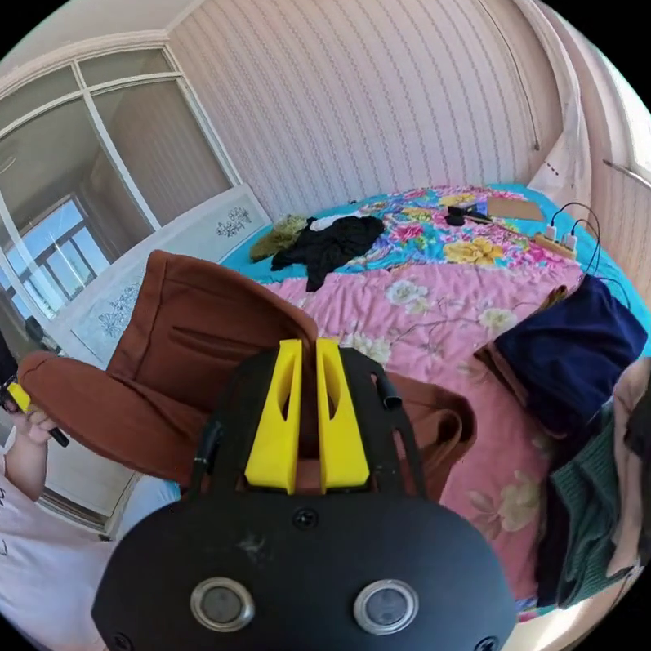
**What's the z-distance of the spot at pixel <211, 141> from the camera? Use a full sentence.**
Measured from the camera, the spot at pixel <211, 141> is 131.1cm away.

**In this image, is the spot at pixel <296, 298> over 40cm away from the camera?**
yes

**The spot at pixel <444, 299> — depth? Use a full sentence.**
The spot at pixel <444, 299> lies at roughly 50.2cm from the camera.

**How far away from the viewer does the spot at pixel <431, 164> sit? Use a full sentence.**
The range from the camera to the spot at pixel <431, 164> is 111.0cm.

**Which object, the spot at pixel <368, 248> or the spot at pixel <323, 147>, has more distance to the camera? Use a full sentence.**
For the spot at pixel <368, 248> versus the spot at pixel <323, 147>, the deeper object is the spot at pixel <323, 147>.

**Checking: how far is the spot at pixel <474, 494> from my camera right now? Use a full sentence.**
The z-distance from the camera to the spot at pixel <474, 494> is 22.0cm.

